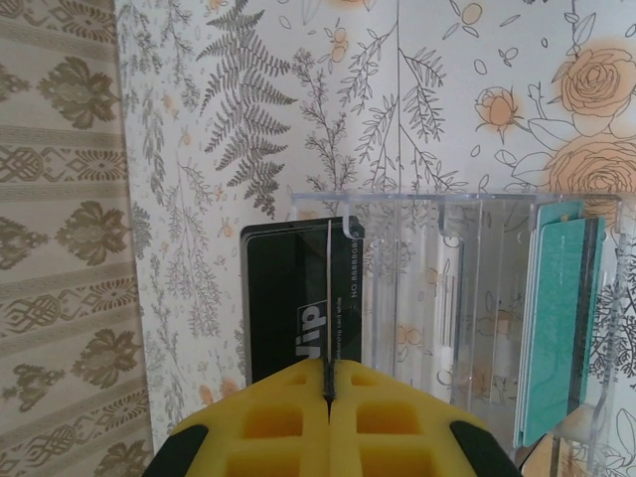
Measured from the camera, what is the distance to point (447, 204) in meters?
0.204

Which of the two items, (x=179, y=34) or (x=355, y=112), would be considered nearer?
(x=355, y=112)

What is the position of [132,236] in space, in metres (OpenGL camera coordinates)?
(-0.216, 0.004, -0.441)

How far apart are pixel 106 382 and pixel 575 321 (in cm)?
46.0

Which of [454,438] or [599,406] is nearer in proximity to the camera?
[454,438]

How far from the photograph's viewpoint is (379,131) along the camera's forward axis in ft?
0.728

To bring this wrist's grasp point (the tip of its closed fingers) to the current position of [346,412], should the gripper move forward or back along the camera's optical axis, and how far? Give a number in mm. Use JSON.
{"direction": "back", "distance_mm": 26}

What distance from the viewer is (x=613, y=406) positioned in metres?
0.171

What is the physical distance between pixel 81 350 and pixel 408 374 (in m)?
0.356

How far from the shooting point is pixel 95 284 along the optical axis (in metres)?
0.412

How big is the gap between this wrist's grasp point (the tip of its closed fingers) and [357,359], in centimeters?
6.9

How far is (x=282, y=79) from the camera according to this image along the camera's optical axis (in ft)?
0.847

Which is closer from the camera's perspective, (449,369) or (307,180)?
(449,369)

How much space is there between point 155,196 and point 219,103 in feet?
0.404

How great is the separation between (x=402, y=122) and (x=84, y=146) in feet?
1.113

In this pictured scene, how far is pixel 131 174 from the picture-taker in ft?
1.272

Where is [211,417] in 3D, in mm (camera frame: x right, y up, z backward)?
(-19, -31, -66)

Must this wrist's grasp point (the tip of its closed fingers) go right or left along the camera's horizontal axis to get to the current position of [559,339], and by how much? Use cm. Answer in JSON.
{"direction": "right", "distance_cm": 9.2}

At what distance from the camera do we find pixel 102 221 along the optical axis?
413mm

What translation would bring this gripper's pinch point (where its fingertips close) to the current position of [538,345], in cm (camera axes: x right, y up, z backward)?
(7.8, -0.5, -4.7)

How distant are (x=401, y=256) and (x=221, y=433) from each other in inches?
6.88

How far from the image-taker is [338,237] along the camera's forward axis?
142mm

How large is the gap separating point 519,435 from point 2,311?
1.374 ft

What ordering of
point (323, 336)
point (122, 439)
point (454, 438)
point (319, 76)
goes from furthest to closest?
point (122, 439) > point (319, 76) > point (323, 336) > point (454, 438)

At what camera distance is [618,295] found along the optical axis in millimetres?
165

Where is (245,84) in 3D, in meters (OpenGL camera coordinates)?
(-0.055, 0.111, -0.279)

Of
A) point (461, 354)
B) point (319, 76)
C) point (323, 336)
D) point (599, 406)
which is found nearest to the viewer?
point (323, 336)
